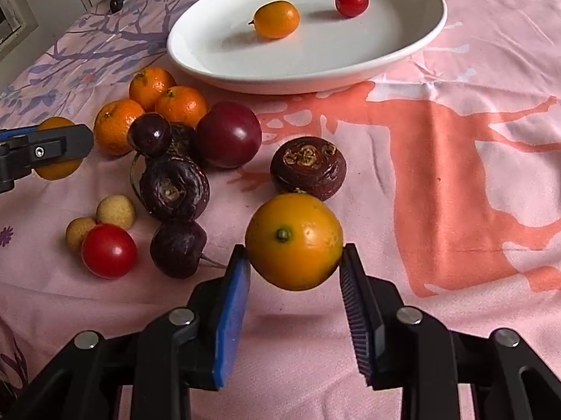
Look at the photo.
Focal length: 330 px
### Which way, rightward or leftward in the camera's view, must the orange at (294, 237) be slid to knock into the red tomato at (108, 250)?
(1) leftward
(2) rightward
1

### After mirroring the image horizontally, which of the two has the larger x coordinate, the red tomato at (108, 250) or the orange at (294, 237)?
(1) the orange
(2) the red tomato
2

